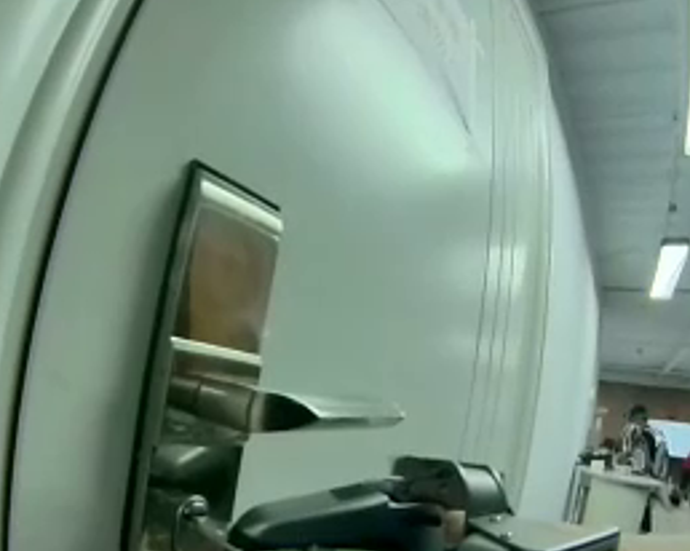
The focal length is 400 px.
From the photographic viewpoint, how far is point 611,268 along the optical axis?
325.2 cm

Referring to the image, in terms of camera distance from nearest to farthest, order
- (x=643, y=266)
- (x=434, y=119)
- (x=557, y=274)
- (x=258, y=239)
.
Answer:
(x=258, y=239) → (x=434, y=119) → (x=557, y=274) → (x=643, y=266)

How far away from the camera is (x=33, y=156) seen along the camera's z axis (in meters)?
0.150

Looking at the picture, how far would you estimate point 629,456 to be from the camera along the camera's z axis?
276.6 centimetres

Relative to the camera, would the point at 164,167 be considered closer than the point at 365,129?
Yes

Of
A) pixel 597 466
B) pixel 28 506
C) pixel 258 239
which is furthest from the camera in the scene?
pixel 597 466

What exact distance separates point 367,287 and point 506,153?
1.777 feet

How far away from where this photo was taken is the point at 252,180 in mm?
257

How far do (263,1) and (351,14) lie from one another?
119 mm

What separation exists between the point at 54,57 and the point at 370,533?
274 millimetres

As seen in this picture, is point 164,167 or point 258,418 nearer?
point 258,418

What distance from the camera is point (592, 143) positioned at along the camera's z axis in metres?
2.112

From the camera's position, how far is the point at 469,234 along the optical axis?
565 mm

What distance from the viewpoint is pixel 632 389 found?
3.827 metres

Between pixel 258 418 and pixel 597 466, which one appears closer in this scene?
pixel 258 418

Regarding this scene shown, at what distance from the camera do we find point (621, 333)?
3616mm

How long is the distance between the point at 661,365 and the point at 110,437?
16.168 ft

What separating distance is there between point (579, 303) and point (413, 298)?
1.762m

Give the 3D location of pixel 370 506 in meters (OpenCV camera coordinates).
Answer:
(0.014, 0.111, 0.175)

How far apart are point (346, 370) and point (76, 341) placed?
0.701 ft

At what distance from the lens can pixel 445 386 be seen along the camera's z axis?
48.9 cm

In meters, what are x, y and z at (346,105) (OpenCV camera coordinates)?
(0.003, -0.146, 0.346)

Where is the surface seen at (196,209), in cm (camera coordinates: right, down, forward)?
(-7.9, -3.7, 21.2)
